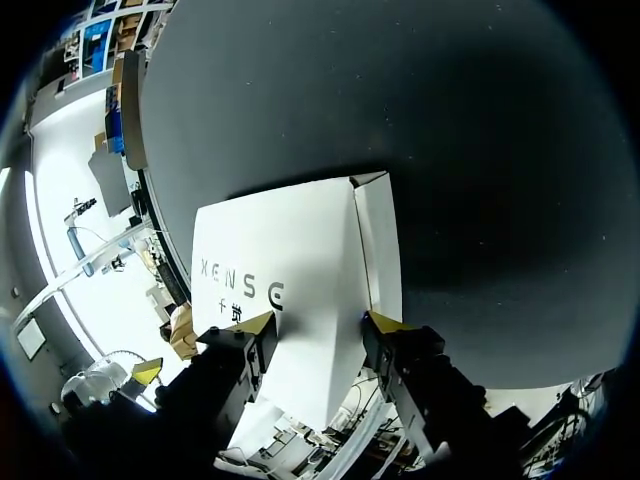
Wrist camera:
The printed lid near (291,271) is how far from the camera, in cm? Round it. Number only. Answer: 11
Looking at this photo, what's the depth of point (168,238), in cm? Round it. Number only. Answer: 105
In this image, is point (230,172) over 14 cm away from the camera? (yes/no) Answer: yes
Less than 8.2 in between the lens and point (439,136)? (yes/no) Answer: yes
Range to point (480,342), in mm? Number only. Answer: 114
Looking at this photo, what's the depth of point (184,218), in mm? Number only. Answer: 382
